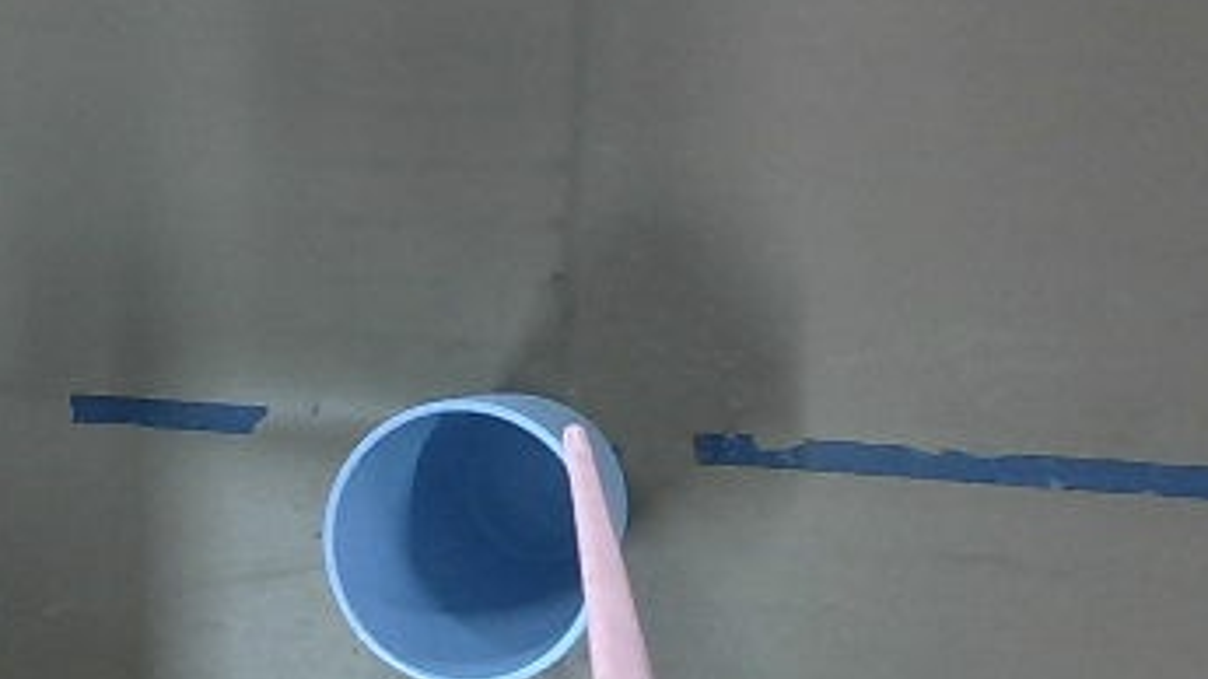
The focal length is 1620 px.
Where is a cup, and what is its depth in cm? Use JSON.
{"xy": [453, 551], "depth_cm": 51.4}
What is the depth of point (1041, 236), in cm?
50.2
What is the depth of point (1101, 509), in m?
0.499
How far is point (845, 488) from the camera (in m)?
0.516
